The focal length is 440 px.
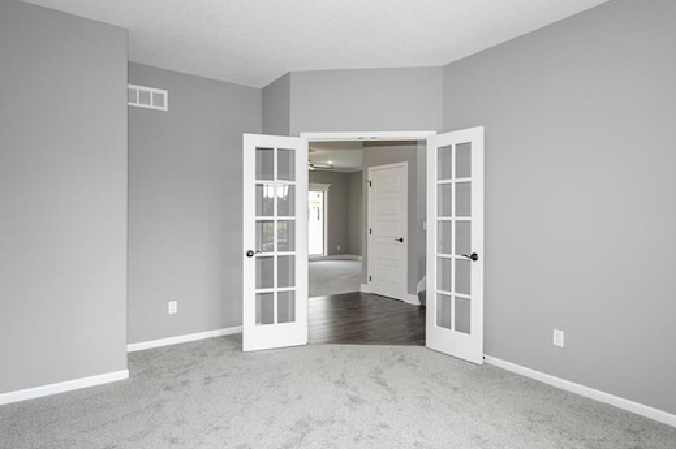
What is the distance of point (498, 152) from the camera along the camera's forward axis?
12.3ft

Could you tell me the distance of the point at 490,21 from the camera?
3333 mm

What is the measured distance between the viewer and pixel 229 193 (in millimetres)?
4881

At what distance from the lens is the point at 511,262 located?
143 inches

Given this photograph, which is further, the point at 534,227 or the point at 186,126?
the point at 186,126

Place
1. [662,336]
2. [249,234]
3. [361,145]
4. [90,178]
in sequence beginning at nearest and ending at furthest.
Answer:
1. [662,336]
2. [90,178]
3. [249,234]
4. [361,145]

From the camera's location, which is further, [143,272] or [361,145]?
[361,145]

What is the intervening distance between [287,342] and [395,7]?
309cm

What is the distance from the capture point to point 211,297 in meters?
4.76

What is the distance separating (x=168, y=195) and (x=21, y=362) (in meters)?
1.90

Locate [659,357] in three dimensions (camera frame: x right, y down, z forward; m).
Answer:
(2.05, 0.85, 2.66)

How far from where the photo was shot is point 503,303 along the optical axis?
146 inches

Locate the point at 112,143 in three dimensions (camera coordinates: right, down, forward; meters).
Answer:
(-1.73, -0.62, 3.50)

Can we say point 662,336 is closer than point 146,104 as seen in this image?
Yes

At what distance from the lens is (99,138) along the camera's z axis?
11.3 feet

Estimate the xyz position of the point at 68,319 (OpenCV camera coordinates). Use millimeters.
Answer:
(-1986, 707, 3324)

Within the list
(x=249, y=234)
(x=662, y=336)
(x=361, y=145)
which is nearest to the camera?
(x=662, y=336)

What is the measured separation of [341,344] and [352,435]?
1880mm

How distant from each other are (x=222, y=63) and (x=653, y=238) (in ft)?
12.8

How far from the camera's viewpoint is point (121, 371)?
352 cm

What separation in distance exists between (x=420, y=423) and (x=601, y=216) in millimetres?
1905

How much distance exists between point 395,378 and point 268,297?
1539 millimetres

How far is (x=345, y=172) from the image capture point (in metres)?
13.9
